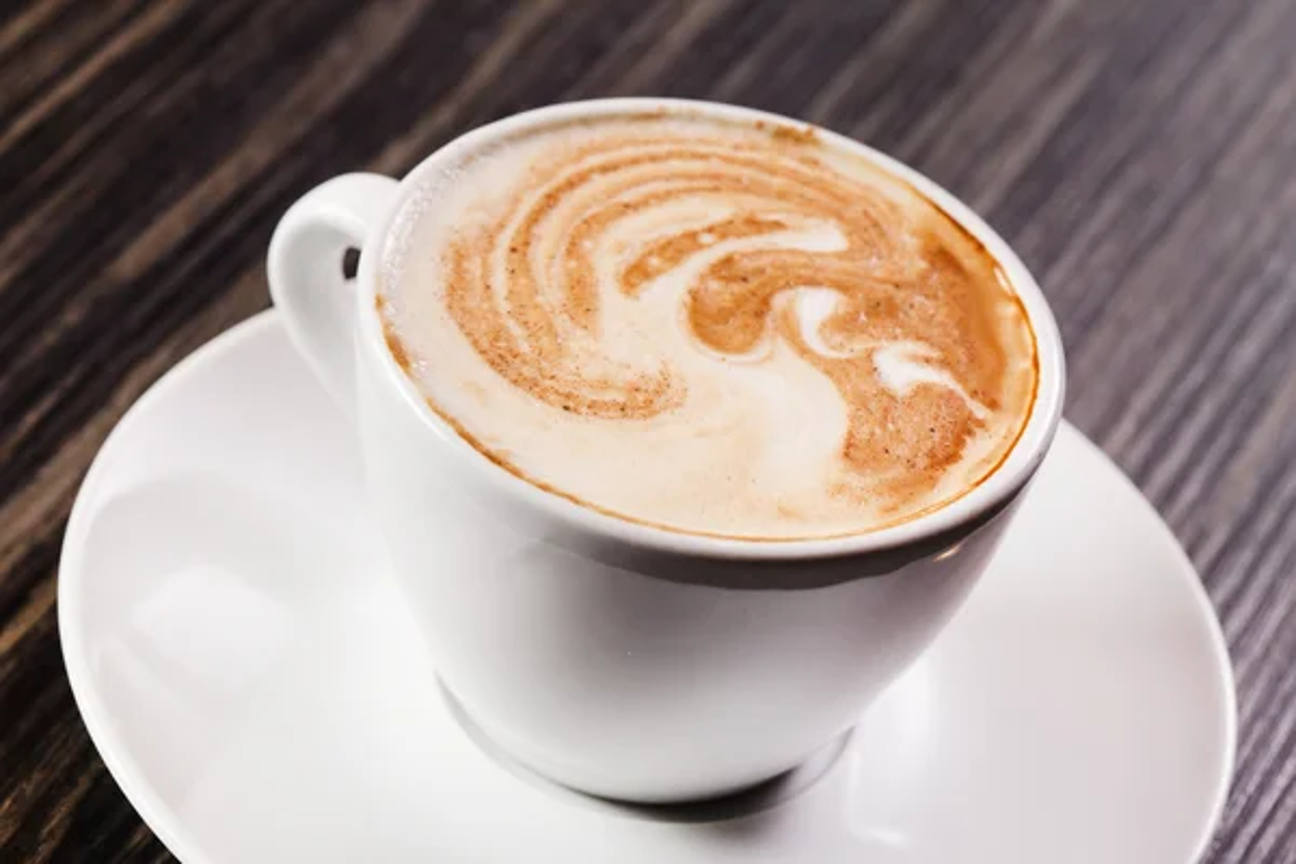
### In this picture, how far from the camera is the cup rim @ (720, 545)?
277mm

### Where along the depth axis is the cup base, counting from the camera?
321mm

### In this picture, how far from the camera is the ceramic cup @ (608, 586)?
282mm

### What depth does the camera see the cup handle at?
335mm

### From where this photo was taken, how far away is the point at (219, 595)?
329mm

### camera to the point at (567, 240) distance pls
325mm

